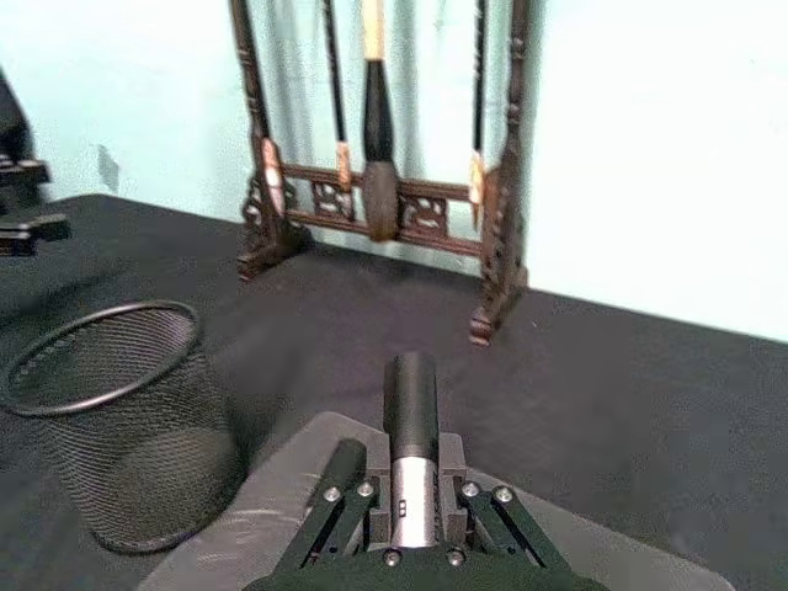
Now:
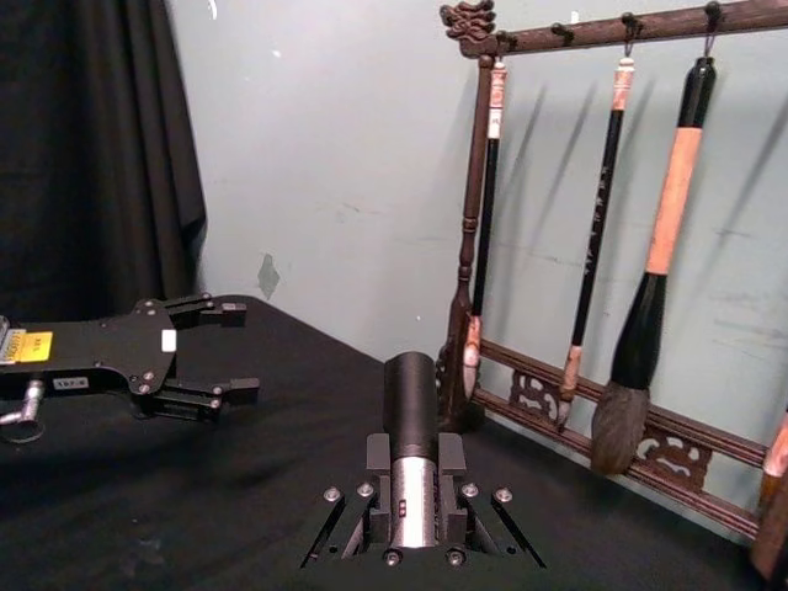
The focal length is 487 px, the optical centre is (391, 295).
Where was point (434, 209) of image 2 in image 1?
[231, 58]
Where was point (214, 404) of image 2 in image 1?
[23, 236]
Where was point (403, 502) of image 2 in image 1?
moved
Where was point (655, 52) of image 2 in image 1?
out of view
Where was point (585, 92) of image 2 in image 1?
out of view
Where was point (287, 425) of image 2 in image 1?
[136, 279]
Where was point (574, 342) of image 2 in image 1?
[339, 139]
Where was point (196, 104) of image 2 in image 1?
out of view
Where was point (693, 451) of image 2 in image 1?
[435, 205]
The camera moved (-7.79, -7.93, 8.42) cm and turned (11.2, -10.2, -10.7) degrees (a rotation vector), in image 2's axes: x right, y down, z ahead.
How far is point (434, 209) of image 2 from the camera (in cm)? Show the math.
Match in image 1: (231, 58)
Lens distortion: small
With the camera's turn undone = (231, 58) rotated by (-11.2, 10.2, 10.7) degrees = (363, 157)
Parallax in x = 363 − 434 = -71 px
Pixels from centre = 363 − 391 = -28 px
Depth = (focal length × move right − pixels from centre × move ahead) ÷ parallax = (487 × (-7.79) − (-28) × 8.42) ÷ (-71) = (-3793.73 − (-235.76)) ÷ (-71) = -3557.97 ÷ (-71) = 50.1 cm
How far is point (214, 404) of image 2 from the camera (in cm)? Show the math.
Match in image 1: (23, 236)
Lens distortion: small
With the camera's turn undone = (23, 236) rotated by (-11.2, 10.2, 10.7) degrees = (155, 280)
Parallax in y = 280 − 404 = -124 px
Pixels from centre = 280 − 295 = -15 px
Depth = (focal length × move down − pixels from centre × move ahead) ÷ parallax = (487 × (-7.93) − (-15) × 8.42) ÷ (-124) = (-3861.91 − (-126.3)) ÷ (-124) = -3735.61 ÷ (-124) = 30.1 cm
